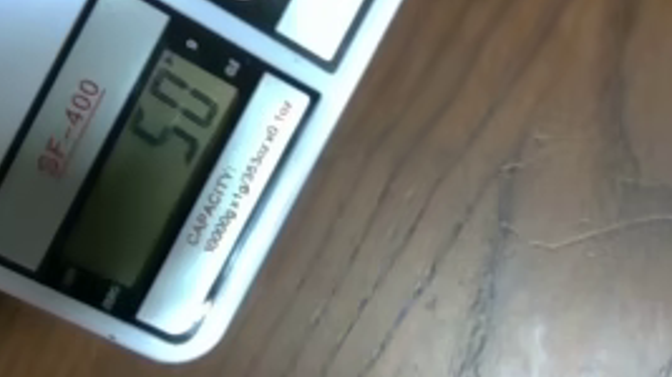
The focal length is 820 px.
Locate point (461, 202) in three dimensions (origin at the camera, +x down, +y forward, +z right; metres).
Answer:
(0.004, 0.216, 0.033)

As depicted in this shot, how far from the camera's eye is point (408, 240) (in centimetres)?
21.4

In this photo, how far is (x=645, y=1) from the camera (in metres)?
0.22

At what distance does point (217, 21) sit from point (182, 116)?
2.3 centimetres

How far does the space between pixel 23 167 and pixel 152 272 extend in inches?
1.44

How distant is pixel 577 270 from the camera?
222mm

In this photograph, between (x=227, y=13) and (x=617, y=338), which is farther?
(x=617, y=338)

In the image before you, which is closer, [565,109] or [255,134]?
[255,134]

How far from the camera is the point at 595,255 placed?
22.3 cm

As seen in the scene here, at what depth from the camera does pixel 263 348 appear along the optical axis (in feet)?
0.68

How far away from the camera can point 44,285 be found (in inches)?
7.05

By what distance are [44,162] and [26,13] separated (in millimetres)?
32

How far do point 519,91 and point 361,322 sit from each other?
73mm

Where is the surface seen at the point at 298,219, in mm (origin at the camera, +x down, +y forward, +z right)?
(8, 209, -10)

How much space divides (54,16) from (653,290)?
0.17 m

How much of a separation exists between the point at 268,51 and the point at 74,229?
60 mm

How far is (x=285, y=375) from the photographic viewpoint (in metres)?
0.21

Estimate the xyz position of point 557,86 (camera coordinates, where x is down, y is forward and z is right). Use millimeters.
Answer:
(-27, 220, 58)

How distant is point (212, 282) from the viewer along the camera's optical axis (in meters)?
0.19

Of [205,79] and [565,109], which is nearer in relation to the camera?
[205,79]

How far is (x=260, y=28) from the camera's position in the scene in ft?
0.62
